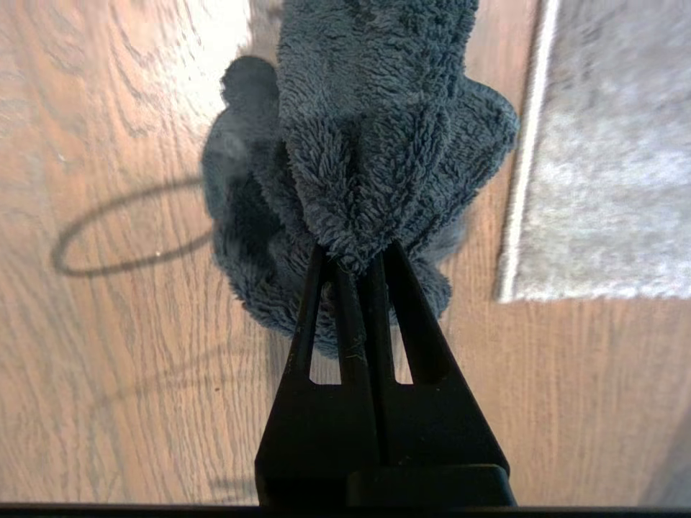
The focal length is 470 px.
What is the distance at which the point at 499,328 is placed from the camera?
1.131 feet

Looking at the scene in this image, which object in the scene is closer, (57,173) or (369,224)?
(369,224)

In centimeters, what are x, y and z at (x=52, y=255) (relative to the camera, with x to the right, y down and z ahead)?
(-18.5, -0.2, 28.4)

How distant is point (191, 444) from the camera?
0.361 metres

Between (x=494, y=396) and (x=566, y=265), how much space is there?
11.9 centimetres

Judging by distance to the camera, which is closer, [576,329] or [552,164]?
[552,164]

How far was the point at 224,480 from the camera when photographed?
1.253 ft

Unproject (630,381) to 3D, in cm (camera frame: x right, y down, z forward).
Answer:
(22.4, 9.7, 38.1)

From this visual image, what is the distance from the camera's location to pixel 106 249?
0.287m

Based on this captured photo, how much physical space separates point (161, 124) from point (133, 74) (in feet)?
0.094

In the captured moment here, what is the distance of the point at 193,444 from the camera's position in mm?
362

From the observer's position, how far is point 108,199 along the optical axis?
0.275 metres

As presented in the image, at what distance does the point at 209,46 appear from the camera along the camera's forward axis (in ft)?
0.811

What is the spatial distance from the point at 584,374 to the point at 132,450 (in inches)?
14.12

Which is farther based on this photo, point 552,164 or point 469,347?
point 469,347

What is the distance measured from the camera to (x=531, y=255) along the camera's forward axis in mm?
318

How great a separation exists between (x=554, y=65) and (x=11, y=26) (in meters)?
0.291

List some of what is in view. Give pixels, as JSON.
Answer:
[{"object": "cloth", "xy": [373, 144]}]
